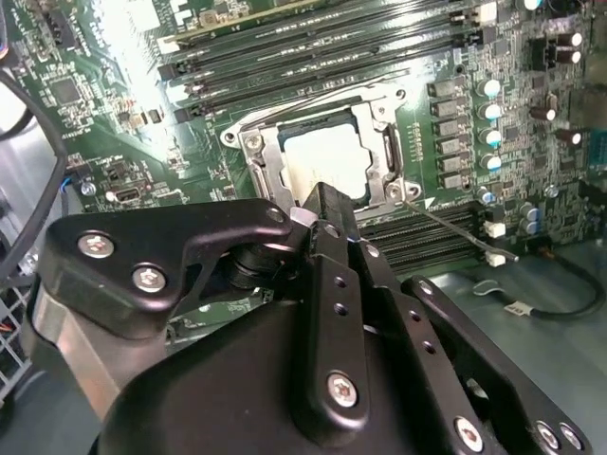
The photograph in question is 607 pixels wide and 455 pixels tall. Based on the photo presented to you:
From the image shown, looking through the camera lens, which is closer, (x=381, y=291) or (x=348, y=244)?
(x=381, y=291)

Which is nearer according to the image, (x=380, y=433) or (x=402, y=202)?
(x=380, y=433)

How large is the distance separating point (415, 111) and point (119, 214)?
0.567ft

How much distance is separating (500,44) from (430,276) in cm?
14.2

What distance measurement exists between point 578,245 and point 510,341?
3.85 inches

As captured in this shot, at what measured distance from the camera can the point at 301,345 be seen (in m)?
0.073

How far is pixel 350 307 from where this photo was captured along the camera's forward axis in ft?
0.279

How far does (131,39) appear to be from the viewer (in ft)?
0.612

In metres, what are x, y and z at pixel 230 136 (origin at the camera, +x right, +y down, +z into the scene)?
(-0.040, -0.050, 0.210)

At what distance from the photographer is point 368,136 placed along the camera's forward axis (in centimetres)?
20.3

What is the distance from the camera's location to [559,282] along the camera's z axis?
22.0 cm

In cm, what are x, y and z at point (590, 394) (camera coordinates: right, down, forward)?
(12.6, 7.4, 16.2)

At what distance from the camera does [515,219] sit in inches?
9.31

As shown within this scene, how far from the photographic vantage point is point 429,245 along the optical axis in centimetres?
24.0

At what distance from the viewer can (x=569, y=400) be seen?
0.162 meters

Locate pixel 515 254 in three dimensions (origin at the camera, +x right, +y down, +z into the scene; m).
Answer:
(0.142, 0.019, 0.247)

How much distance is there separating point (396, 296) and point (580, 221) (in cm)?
20.8

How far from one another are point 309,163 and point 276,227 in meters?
0.104

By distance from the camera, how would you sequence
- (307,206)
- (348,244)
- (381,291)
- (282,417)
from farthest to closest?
(307,206)
(348,244)
(381,291)
(282,417)

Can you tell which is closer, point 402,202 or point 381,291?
point 381,291

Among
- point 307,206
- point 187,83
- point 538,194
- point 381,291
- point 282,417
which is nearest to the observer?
point 282,417

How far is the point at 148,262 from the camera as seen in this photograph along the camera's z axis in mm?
72
